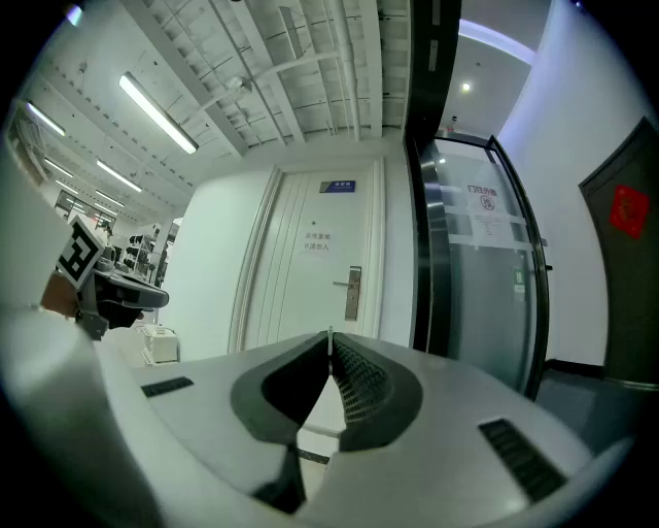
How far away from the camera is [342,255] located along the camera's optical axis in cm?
106.8

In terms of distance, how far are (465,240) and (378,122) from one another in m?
1.446

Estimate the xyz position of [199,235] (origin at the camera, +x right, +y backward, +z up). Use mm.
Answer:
(-1371, -1322, 261)

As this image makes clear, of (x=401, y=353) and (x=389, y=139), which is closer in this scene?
(x=401, y=353)

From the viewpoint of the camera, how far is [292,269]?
1.087m

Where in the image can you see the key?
(330, 332)

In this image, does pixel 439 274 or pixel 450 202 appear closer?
pixel 439 274

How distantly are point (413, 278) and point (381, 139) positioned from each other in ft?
4.887

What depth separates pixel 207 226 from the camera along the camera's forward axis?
1338mm

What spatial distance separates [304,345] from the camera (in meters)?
0.085

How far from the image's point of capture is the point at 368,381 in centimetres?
6.7

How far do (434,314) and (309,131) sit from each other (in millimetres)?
2212

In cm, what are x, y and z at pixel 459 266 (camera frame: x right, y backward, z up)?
(70.8, -71.7, -3.2)

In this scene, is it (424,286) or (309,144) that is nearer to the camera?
(424,286)

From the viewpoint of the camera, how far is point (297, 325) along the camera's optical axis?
96.1cm

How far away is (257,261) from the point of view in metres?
1.147

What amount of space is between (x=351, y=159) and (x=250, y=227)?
1118mm

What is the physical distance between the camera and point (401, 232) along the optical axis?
1.023 meters
